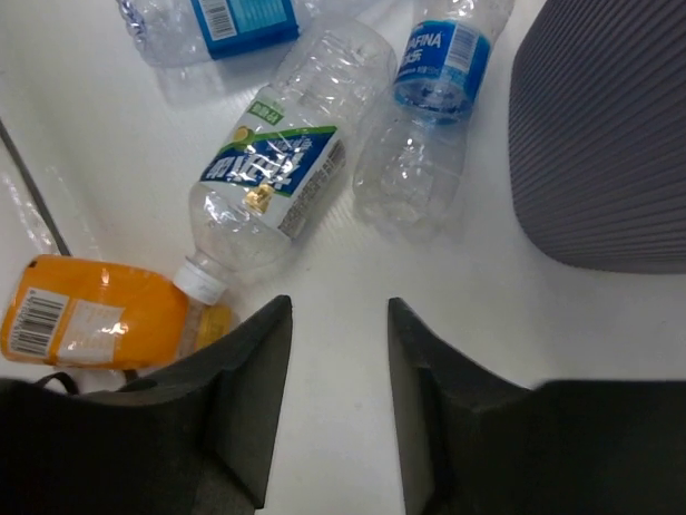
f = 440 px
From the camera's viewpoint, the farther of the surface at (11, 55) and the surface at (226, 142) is the surface at (11, 55).
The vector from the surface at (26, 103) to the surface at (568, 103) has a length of 14.2 inches.
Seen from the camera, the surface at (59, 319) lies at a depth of 9.3 inches.
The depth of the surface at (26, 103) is 12.4 inches.
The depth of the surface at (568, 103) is 9.0 inches.
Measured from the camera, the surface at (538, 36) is 10.9 inches away.
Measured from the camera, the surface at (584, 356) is 12.2 inches away.
